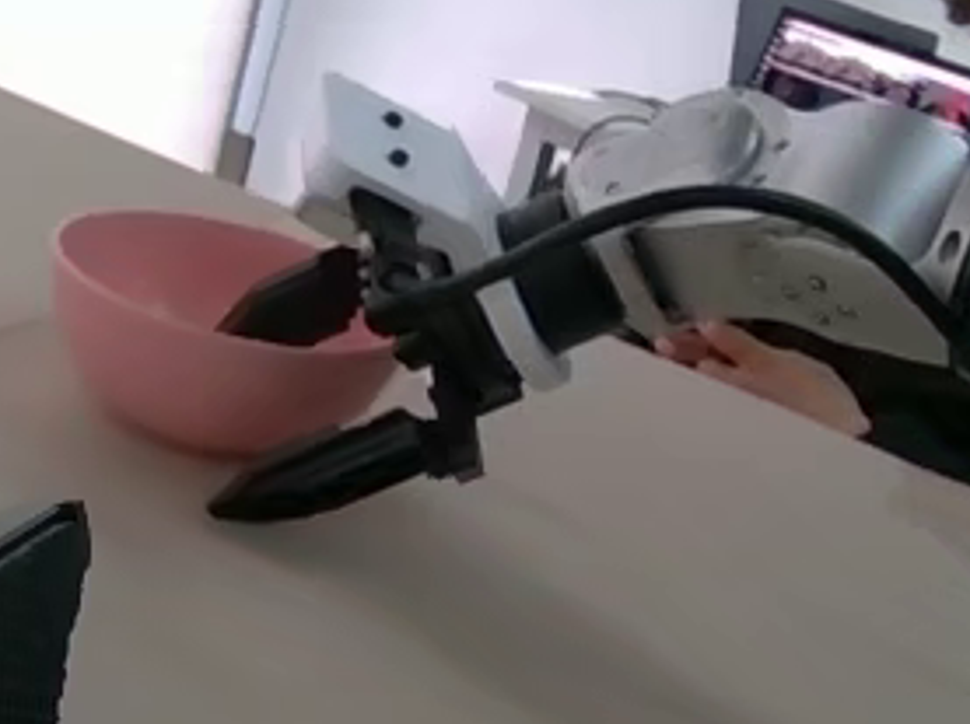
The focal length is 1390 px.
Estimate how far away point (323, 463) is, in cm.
43.7
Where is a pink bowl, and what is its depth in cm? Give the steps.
Location: (183, 396)
Edge pixels: (59, 311), (394, 367)
Size in pixels = √((394 - 59)² + (367 - 311)²) = 340 px
Real size ≈ 11.1 cm
Distance = focal length · real size / size in pixels = 1390 · 11.1 / 340 = 45.4 cm
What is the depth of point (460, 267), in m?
0.406
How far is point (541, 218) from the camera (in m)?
0.406
